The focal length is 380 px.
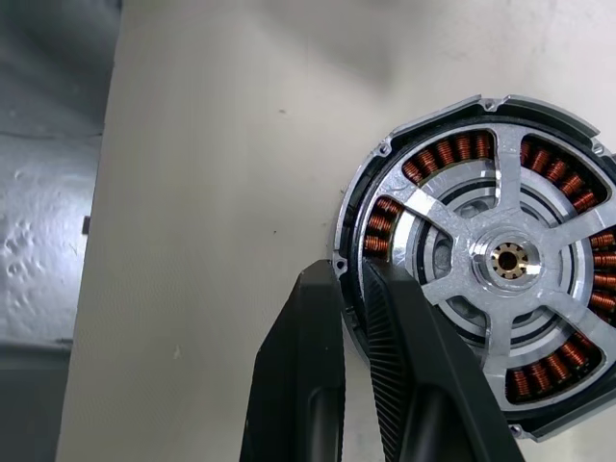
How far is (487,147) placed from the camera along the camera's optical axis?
0.358 feet

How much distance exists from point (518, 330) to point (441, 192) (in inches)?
1.73

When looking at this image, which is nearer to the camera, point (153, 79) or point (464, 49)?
point (153, 79)

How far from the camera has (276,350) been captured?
0.066 metres

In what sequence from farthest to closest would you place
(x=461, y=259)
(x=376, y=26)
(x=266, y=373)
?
(x=376, y=26) > (x=461, y=259) > (x=266, y=373)

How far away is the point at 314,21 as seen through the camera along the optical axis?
13.3cm

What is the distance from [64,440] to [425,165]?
0.416ft

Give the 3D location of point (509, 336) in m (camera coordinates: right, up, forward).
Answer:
(0.056, -0.029, 0.103)

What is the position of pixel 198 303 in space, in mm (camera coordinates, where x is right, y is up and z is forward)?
(-32, -22, 115)

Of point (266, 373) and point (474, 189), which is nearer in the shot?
point (266, 373)

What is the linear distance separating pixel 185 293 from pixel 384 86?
0.098 metres

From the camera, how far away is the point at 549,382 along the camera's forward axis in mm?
108

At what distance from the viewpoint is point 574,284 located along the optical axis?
10.7cm

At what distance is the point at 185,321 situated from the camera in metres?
0.114

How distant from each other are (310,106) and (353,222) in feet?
0.144

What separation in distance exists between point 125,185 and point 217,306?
46 millimetres

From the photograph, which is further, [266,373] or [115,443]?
[115,443]

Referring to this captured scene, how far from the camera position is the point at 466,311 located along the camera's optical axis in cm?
10.5

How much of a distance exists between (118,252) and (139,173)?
0.025 m

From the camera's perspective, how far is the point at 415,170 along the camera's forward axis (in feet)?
0.365

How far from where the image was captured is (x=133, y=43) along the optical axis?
11.9 centimetres

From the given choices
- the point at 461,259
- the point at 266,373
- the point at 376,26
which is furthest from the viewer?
the point at 376,26

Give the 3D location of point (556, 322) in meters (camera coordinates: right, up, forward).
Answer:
(0.072, -0.026, 0.106)
